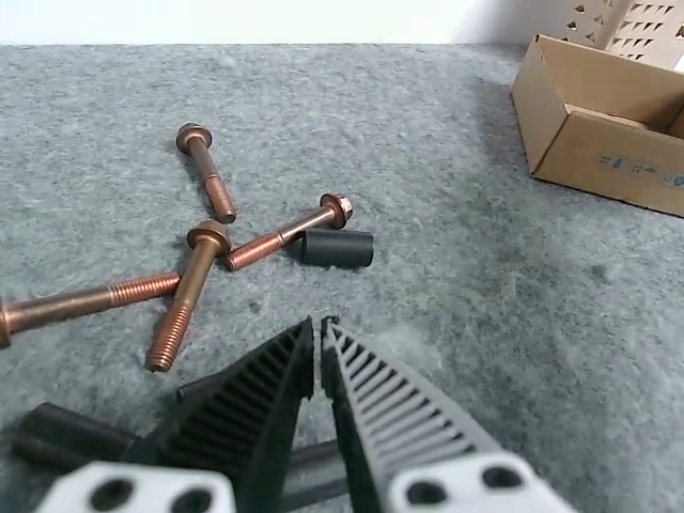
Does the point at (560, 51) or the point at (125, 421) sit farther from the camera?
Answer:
point at (560, 51)
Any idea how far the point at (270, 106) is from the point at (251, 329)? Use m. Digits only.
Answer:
0.200
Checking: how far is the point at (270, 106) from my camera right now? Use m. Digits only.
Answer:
0.348
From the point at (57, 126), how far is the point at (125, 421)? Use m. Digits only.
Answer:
0.199
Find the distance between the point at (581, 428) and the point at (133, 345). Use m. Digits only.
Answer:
0.185
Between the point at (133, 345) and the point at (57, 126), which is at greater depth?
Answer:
point at (57, 126)
